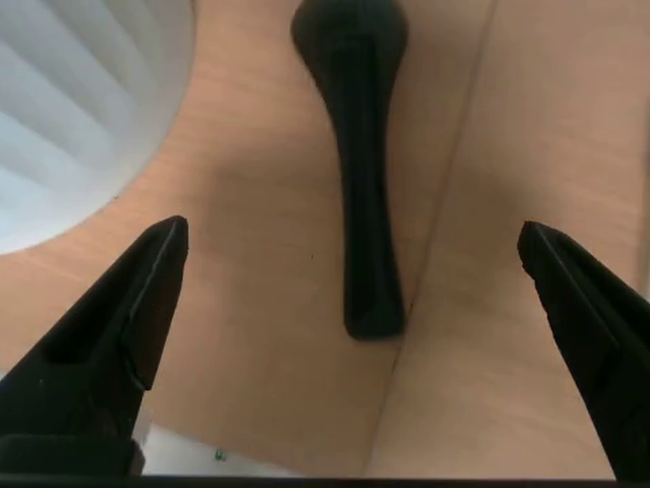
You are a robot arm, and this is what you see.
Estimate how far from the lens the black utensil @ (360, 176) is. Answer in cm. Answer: 16.1 cm
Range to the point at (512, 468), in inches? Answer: 5.7 in
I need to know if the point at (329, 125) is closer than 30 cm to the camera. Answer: yes
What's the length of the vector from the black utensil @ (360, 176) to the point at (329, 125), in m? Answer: 0.028 m
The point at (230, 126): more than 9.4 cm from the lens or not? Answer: yes
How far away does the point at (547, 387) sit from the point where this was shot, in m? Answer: 0.148 m
